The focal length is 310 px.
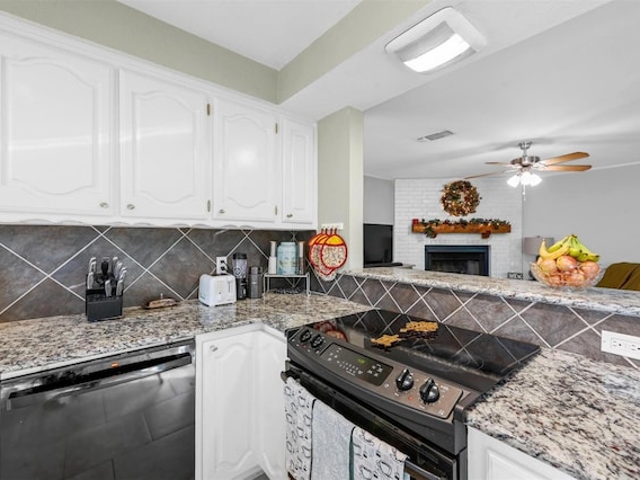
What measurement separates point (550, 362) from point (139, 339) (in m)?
1.54

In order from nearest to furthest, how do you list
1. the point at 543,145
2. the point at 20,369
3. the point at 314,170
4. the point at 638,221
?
the point at 20,369
the point at 314,170
the point at 543,145
the point at 638,221

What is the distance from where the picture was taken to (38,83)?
130 cm

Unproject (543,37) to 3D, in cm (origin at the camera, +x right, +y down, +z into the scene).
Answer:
(123, -112, 166)

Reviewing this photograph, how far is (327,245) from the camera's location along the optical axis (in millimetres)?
1980

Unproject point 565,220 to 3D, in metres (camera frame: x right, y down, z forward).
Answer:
(4.04, -0.32, 4.97)

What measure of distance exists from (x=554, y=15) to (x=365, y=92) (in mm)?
917

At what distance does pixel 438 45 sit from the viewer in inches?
49.9

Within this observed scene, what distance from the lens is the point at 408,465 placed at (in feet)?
2.66

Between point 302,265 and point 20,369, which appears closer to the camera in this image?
point 20,369

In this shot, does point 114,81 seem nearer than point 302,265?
Yes

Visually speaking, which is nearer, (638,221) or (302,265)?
(302,265)

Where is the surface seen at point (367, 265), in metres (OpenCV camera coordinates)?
(0.74, 0.39, 4.69)

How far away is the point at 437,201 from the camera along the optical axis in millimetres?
5383

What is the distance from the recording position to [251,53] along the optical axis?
188cm

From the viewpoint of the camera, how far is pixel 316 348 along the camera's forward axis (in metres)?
1.23

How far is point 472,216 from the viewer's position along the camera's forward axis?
532 cm

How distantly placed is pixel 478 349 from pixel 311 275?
4.35 feet

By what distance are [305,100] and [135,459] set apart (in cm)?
199

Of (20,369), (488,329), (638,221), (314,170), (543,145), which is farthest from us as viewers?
(638,221)

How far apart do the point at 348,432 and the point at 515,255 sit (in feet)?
17.8

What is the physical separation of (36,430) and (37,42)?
4.96 feet

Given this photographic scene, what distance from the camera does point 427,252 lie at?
5.39m
